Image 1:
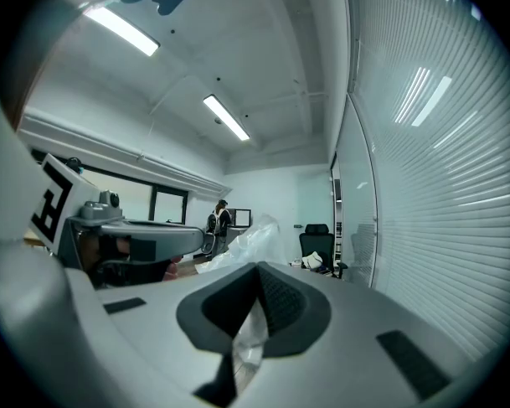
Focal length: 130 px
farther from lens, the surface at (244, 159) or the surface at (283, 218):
the surface at (244, 159)
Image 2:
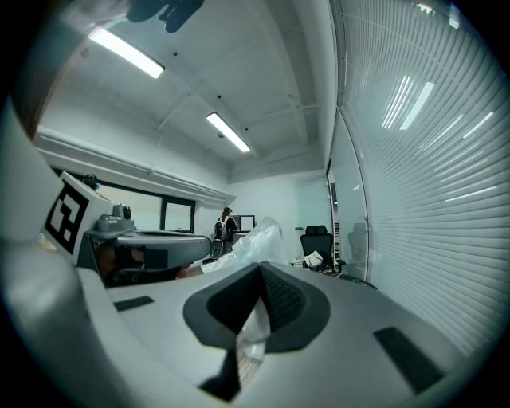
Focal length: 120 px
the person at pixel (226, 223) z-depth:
2.84 m
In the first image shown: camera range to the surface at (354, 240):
1.12 m
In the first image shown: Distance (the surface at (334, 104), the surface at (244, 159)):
2.87 m
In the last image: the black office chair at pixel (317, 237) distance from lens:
1.82 m
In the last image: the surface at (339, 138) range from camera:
1.27 m
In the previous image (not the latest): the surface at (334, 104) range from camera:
1.36 m
